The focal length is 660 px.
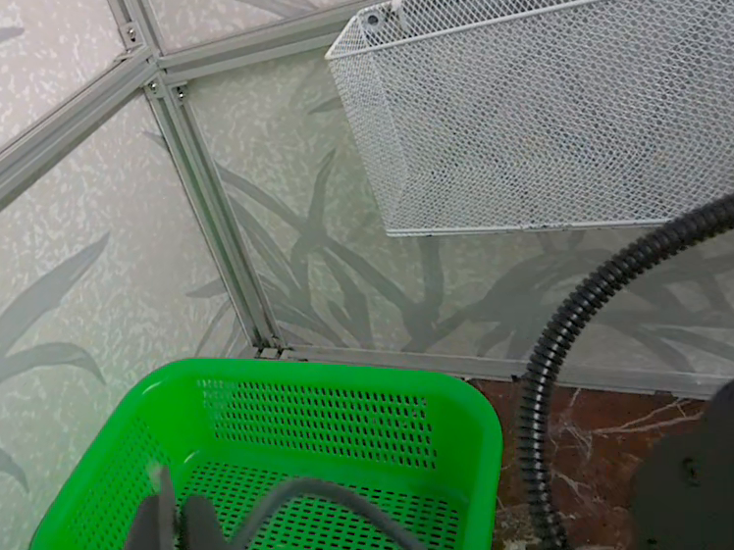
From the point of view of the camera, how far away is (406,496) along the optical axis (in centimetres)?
66.4

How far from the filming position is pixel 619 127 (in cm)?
53.9

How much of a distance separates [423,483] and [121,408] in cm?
30.1

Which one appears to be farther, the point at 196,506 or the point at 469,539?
the point at 469,539

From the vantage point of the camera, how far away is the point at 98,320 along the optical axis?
673 millimetres

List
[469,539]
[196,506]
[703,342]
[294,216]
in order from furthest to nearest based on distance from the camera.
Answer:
[294,216]
[703,342]
[469,539]
[196,506]

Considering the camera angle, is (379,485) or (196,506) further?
(379,485)

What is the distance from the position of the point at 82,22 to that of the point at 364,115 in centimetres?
33.0

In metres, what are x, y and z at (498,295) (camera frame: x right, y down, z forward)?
(0.128, 0.015, 0.795)

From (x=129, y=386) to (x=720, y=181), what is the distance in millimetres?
560

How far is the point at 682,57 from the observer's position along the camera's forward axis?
1.616ft

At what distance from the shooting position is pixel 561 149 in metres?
0.556

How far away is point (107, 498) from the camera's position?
645 millimetres

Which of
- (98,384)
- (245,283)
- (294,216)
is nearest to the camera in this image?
(98,384)

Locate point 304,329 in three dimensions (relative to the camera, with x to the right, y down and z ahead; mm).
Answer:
(-91, 66, 919)

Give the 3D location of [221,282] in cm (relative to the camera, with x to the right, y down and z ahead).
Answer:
(-19.5, 1.1, 87.2)

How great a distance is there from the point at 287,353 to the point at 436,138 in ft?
1.447

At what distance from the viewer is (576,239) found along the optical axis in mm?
727

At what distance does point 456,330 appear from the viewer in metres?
0.842

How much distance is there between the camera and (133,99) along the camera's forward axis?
0.711m

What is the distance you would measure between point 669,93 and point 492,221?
0.152 metres

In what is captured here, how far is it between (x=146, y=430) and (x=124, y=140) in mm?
298

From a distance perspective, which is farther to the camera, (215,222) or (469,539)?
(215,222)
